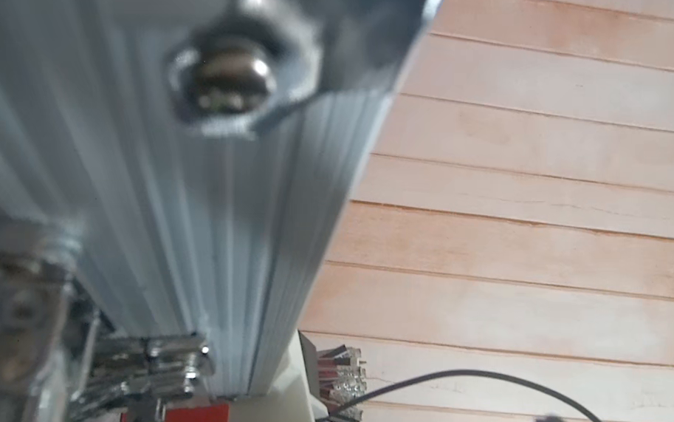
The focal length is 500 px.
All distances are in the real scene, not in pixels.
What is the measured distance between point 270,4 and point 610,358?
67.8 centimetres

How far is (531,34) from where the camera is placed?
568 millimetres

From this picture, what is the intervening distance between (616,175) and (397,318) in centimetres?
29.9

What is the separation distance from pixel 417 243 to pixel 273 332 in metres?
0.456

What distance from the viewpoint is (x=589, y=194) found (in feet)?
1.955

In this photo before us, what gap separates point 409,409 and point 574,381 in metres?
0.195

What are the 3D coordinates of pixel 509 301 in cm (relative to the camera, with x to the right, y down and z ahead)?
(19.1, 9.2, 58.7)

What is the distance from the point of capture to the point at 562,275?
1.958 feet

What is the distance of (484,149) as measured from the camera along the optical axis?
57.0 cm

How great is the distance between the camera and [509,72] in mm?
567

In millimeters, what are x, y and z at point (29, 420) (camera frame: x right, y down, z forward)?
(-34, 21, 54)

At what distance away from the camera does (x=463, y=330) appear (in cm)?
58.0

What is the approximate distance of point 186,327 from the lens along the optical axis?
10.1 cm

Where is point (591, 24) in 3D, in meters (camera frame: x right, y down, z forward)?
(0.290, -0.203, 0.578)

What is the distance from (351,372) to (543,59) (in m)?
0.396

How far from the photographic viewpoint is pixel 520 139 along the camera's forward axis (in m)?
0.576

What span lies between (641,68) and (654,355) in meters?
0.312

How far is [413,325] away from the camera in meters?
0.570
